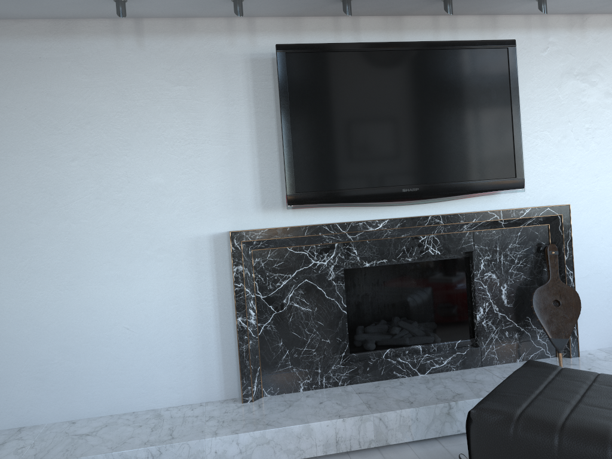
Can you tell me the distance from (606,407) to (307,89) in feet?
5.34

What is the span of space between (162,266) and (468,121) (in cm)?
157

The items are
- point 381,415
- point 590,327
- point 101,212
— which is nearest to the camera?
point 381,415

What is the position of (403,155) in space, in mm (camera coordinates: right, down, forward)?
(447, -245, 2437)

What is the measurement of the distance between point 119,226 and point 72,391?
74 cm

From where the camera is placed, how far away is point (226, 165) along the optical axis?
2.41 metres

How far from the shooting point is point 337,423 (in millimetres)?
2114

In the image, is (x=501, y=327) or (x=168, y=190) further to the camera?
(x=501, y=327)

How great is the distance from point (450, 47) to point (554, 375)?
4.86 ft

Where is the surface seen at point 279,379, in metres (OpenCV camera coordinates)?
(-0.12, 0.79, 2.43)

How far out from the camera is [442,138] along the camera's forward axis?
247cm

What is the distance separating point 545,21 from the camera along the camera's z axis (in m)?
2.69

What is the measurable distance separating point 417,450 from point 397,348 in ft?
1.75

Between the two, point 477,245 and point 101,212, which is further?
point 477,245

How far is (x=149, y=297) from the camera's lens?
92.7 inches

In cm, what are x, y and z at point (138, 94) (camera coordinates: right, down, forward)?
(-74, -50, 234)

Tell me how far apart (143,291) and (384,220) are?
1135 mm

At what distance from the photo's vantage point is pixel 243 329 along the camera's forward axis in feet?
7.72

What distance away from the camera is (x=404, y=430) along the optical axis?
2164 mm

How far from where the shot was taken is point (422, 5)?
243cm

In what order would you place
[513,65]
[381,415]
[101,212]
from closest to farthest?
[381,415]
[101,212]
[513,65]

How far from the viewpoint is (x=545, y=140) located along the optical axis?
270 centimetres
